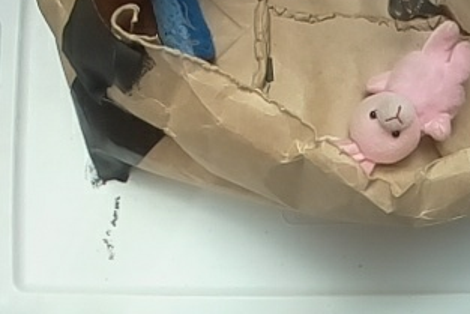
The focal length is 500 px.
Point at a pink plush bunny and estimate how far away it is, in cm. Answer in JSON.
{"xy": [415, 101], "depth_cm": 25.2}
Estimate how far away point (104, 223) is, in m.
0.28
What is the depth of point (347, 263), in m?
0.28
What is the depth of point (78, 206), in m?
0.28
